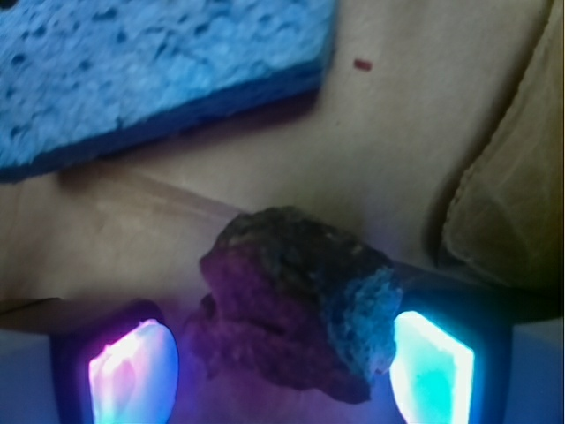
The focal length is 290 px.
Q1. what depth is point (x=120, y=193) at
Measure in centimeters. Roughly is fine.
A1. 8 centimeters.

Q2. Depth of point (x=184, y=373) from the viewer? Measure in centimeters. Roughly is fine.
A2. 8 centimeters.

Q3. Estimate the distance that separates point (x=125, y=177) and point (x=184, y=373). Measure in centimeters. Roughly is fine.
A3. 6 centimeters.

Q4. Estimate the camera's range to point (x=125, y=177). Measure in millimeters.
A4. 76 millimeters.

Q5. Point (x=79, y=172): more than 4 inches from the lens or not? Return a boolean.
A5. False

